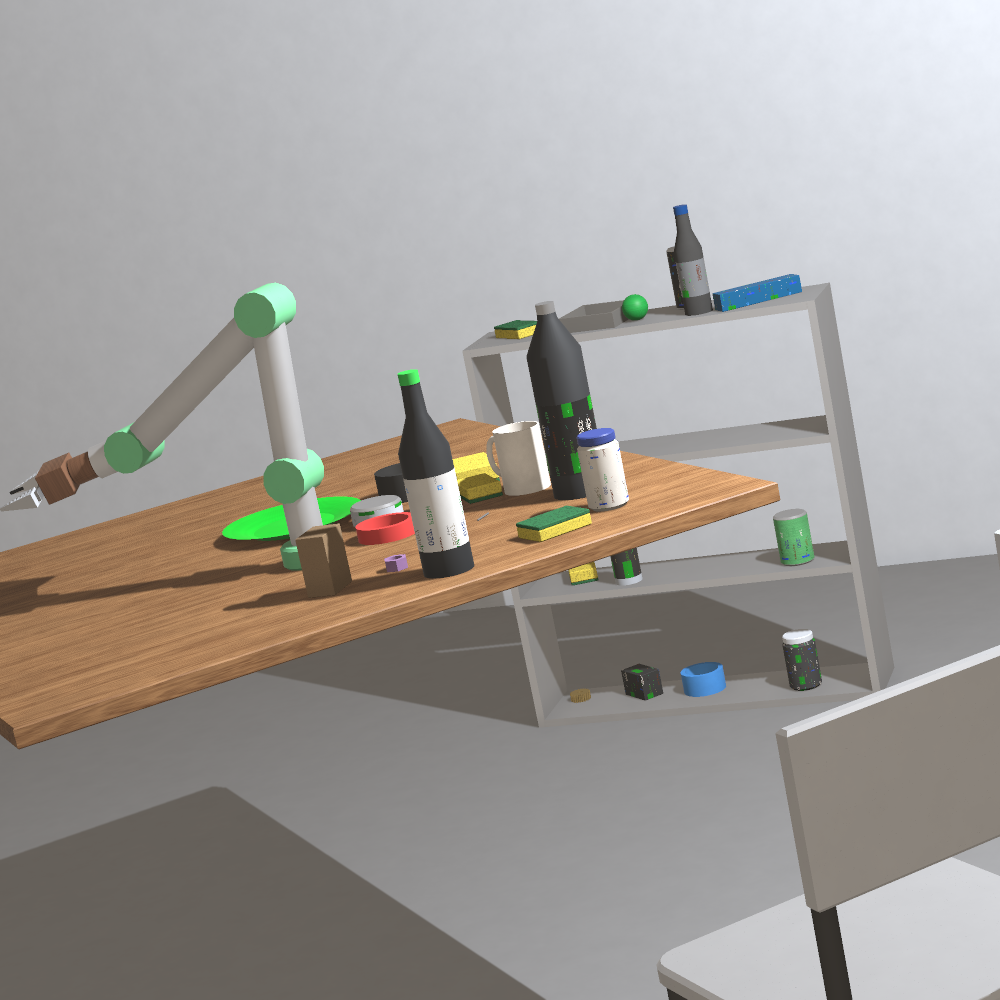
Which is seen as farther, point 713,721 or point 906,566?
point 906,566

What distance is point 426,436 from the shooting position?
11.245ft

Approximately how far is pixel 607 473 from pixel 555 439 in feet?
0.494

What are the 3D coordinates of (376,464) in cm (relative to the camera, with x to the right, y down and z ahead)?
(-22.5, -6.5, 435.4)

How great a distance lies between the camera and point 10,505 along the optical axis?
382.8 centimetres

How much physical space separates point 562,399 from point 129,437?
2.272 ft

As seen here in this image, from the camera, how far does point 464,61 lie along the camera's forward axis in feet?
19.918

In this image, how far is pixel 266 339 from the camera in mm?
3607

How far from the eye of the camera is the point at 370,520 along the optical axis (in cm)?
381.4

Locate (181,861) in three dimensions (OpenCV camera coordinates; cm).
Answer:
(-67.0, 76.0, 501.5)

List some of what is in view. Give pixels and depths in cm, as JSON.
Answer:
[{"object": "sponge", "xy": [553, 523], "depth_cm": 356.1}, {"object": "plate", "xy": [275, 520], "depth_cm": 403.9}]

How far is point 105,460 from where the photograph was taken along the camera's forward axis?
3824mm

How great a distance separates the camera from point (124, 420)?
6.640m

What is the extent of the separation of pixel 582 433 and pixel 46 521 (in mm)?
3440

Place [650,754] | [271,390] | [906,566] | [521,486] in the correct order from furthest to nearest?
1. [906,566]
2. [650,754]
3. [521,486]
4. [271,390]

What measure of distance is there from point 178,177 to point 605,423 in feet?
4.354

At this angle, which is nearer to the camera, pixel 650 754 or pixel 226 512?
pixel 226 512

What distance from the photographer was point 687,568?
5.306m
